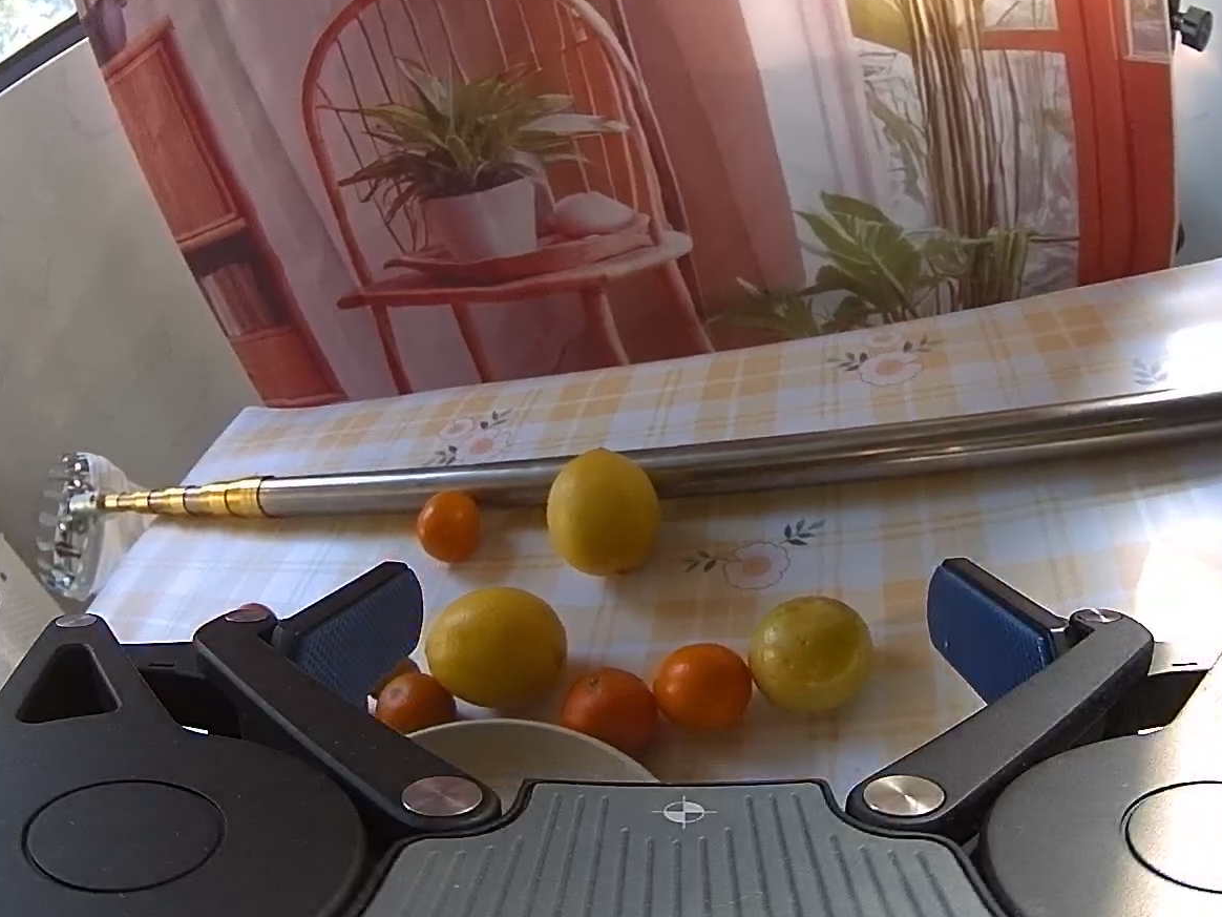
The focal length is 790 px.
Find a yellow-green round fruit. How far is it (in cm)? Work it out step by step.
Pixel: (603, 503)
Edge pixels: (583, 572), (622, 455)
Apparent span = sqrt((622 - 583)^2 + (572 - 455)^2) = 123 px
Physical span: about 5.8 cm
Depth = focal length * physical span / apparent span = 790 * 5.8 / 123 = 37.3 cm
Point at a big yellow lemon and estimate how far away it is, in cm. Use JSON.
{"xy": [498, 641], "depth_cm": 30.4}
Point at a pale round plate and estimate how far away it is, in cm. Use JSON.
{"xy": [503, 754], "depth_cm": 28.5}
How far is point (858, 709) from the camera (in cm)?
28.3
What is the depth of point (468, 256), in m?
0.866
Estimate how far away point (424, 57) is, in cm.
72.6
